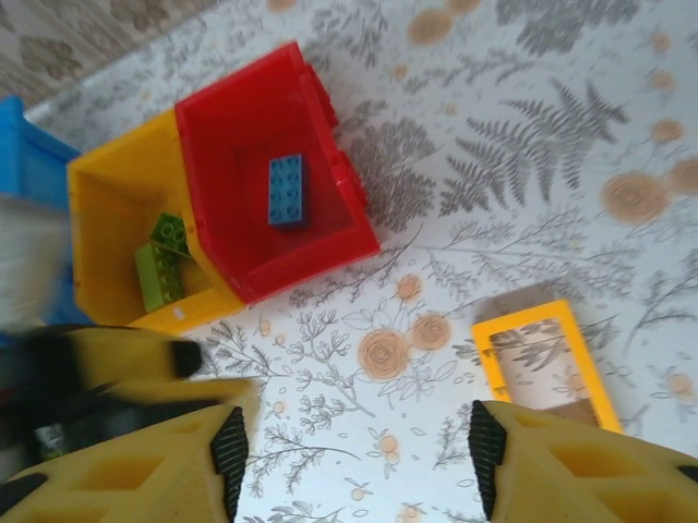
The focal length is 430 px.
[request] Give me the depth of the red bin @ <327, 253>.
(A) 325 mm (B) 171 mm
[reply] (A) 325 mm
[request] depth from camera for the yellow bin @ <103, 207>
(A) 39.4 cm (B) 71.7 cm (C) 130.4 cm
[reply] (A) 39.4 cm
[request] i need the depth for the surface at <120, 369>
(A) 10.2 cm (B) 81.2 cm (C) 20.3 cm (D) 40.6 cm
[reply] (C) 20.3 cm
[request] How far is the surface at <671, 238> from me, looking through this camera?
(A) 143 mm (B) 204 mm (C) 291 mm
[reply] (C) 291 mm
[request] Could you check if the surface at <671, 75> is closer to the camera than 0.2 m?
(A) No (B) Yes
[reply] (A) No
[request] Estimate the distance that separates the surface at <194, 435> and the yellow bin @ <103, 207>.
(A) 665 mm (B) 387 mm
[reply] (B) 387 mm
